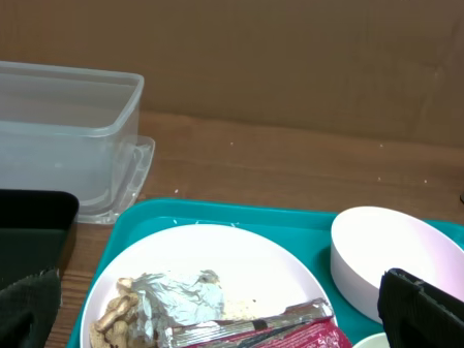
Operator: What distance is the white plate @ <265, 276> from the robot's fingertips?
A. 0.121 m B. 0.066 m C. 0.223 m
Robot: C.
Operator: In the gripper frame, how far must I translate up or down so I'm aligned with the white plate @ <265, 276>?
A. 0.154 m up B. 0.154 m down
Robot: B.
